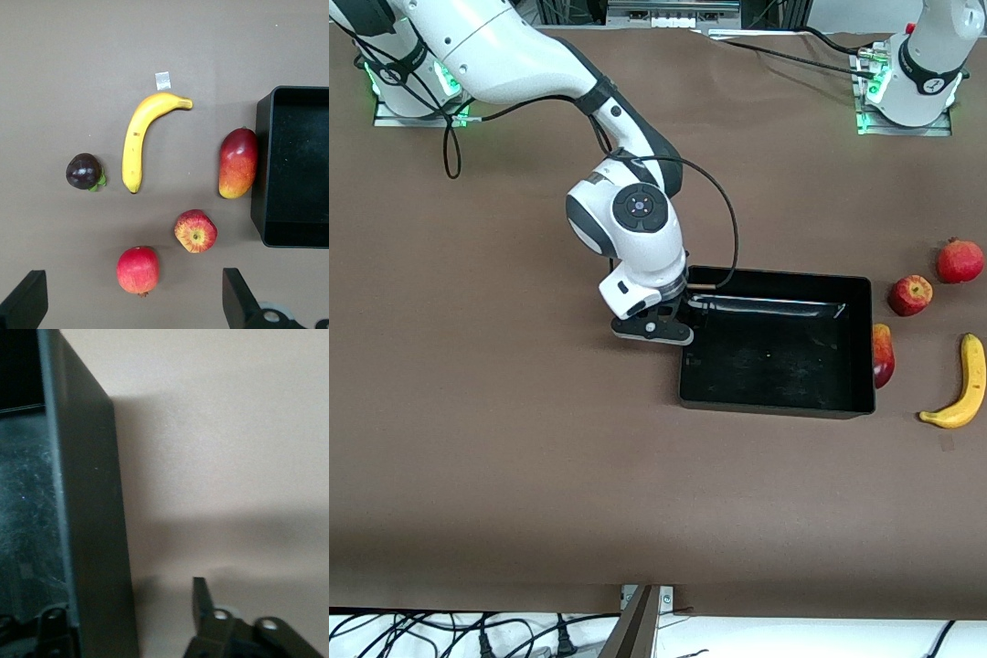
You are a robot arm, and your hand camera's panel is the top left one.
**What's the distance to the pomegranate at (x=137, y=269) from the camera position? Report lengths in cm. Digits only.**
49.7

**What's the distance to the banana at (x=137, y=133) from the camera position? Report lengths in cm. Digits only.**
49.4

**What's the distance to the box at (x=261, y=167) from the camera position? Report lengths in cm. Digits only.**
47.0

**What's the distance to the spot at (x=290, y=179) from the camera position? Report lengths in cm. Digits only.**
54.2

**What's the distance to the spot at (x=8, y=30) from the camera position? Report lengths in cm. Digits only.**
51.2

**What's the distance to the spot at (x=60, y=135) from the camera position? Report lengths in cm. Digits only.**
53.5

